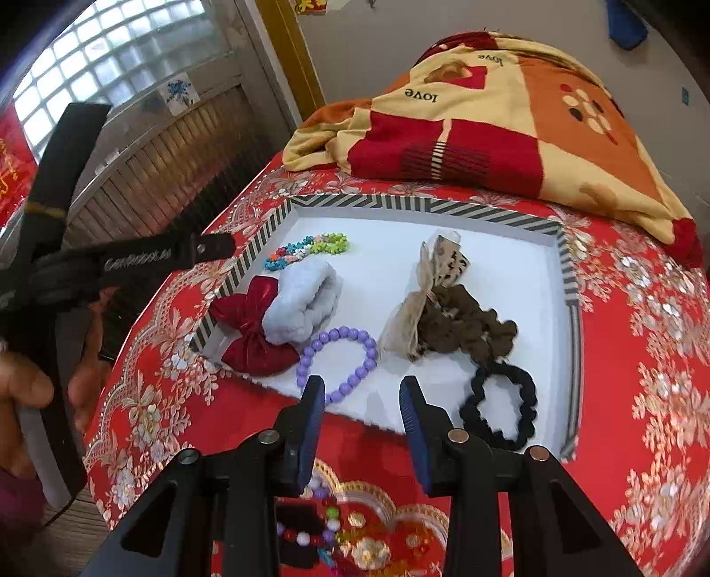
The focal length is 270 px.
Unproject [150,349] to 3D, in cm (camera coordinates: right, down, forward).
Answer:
(-28.3, 4.7, 29.4)

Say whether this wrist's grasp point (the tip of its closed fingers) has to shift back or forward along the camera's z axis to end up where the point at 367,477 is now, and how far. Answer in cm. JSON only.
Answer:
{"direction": "forward", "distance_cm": 4.4}

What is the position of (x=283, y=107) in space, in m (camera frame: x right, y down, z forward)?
(-0.201, -0.564, 0.566)

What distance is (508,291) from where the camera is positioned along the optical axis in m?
0.225

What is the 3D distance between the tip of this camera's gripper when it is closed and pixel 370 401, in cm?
8.1

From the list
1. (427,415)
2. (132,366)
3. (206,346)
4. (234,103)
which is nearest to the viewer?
(427,415)

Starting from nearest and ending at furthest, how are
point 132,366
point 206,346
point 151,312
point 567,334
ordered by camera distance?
point 567,334, point 206,346, point 132,366, point 151,312

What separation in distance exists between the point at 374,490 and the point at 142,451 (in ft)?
0.886

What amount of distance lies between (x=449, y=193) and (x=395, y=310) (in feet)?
0.635

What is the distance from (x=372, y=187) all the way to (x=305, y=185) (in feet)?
0.390

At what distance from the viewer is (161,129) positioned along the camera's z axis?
33.0 centimetres

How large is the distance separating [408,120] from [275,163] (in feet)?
0.956

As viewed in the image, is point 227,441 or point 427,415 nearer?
point 427,415

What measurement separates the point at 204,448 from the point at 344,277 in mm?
221

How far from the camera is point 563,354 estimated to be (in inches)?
6.94

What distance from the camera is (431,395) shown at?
0.641 feet

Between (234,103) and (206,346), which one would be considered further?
(234,103)

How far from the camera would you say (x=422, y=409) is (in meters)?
0.095

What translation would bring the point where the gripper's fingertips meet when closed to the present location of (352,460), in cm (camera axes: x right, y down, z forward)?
(-0.5, 7.1, 5.3)

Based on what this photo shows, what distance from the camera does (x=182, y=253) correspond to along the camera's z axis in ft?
0.348

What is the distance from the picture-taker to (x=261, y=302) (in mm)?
256

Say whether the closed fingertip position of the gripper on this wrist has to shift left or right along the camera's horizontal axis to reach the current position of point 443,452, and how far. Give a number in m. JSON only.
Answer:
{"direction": "right", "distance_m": 0.025}

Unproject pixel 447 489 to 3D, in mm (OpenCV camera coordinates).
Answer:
(26, 50, 64)

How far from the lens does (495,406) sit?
17.7 centimetres

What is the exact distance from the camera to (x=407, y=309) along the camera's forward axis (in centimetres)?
20.2

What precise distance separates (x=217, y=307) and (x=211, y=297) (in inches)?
3.42

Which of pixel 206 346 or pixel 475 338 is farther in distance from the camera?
pixel 206 346
